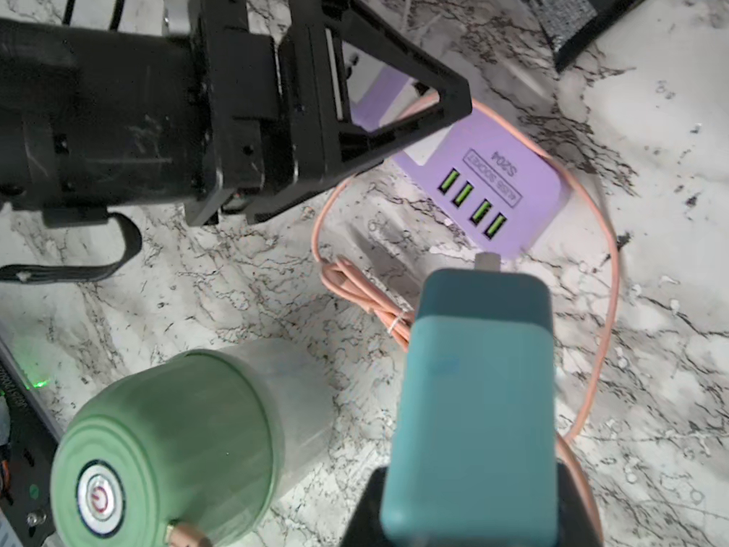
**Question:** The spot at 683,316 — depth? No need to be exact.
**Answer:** approximately 21 centimetres

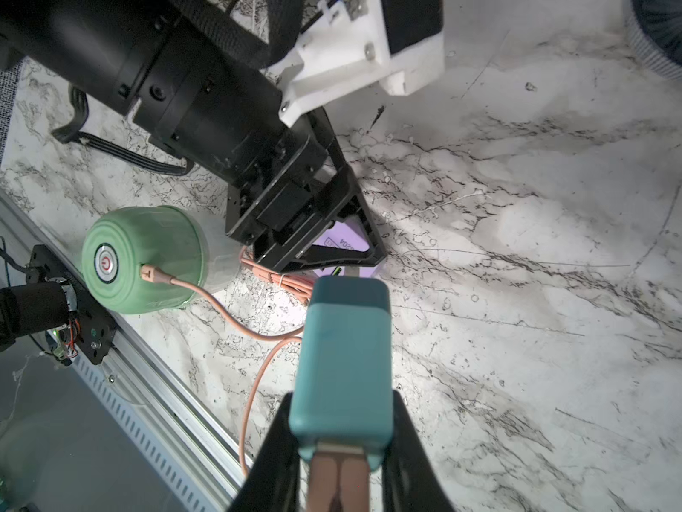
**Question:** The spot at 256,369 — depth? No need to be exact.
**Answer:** approximately 32 centimetres

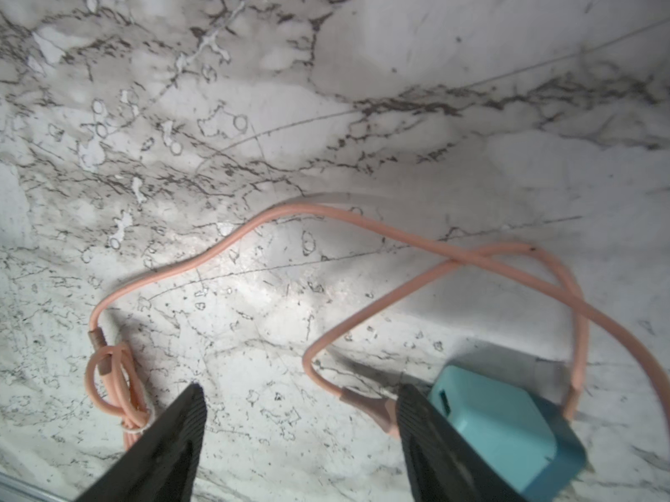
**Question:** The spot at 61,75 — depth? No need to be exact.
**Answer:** approximately 10 centimetres

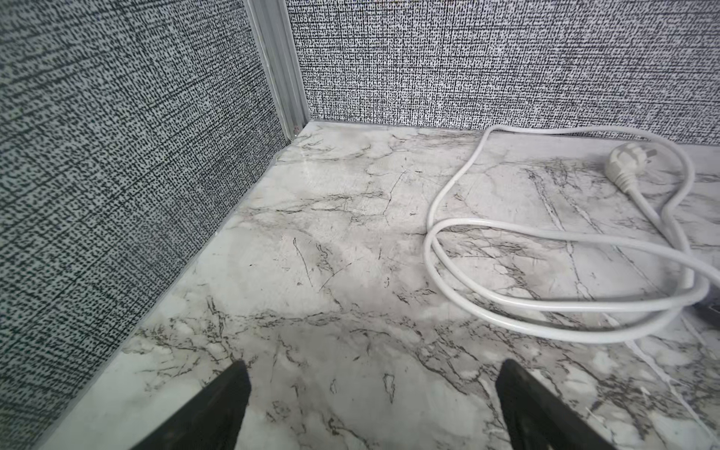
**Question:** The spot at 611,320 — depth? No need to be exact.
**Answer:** approximately 18 centimetres

